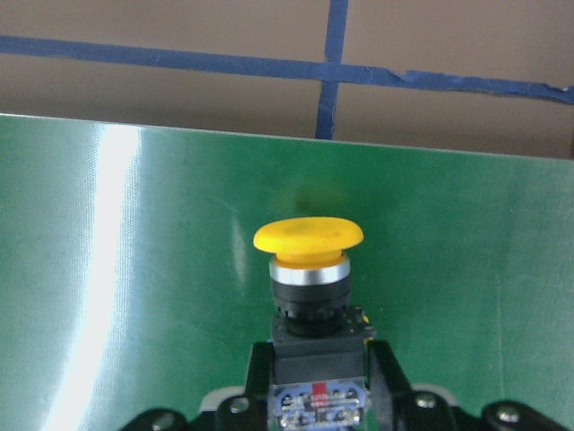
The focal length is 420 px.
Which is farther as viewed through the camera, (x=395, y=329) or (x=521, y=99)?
(x=521, y=99)

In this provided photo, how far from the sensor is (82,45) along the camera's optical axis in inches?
9.41

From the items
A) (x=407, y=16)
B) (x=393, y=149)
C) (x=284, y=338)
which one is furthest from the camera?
(x=407, y=16)

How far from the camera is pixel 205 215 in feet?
0.594

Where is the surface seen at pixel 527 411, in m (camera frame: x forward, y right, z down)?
(0.103, 0.060, 0.049)

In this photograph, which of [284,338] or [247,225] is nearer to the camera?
[284,338]

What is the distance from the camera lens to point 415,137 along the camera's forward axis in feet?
0.781

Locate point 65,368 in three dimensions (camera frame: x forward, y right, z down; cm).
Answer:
(19.2, -10.4, 7.1)

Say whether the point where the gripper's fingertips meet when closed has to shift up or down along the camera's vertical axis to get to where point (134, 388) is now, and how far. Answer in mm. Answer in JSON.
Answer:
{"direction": "down", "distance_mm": 22}

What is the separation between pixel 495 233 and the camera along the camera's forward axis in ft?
0.580

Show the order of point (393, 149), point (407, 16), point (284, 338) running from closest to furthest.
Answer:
point (284, 338) < point (393, 149) < point (407, 16)

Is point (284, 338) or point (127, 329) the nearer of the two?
point (284, 338)

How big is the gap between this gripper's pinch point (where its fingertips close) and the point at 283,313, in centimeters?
2.5

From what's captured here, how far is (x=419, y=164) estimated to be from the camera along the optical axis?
17.4cm

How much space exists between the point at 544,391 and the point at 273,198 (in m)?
0.147

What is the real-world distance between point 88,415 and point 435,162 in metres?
0.194

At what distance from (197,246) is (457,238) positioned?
11.2 cm

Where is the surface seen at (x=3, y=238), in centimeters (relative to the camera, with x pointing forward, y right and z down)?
(18.6, -12.8, 1.0)

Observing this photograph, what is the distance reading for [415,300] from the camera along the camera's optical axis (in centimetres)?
18.2

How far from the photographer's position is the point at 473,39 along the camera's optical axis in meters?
0.229

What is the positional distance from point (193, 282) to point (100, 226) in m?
0.047

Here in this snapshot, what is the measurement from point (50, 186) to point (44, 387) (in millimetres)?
94

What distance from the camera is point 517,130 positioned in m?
0.235

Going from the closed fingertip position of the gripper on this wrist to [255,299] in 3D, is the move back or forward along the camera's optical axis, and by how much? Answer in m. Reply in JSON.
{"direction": "forward", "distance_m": 0.025}

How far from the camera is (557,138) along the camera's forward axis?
0.235m

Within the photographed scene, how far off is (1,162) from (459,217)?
20.0cm

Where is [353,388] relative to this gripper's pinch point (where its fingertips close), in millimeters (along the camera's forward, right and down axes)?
(-13, 11, 3)
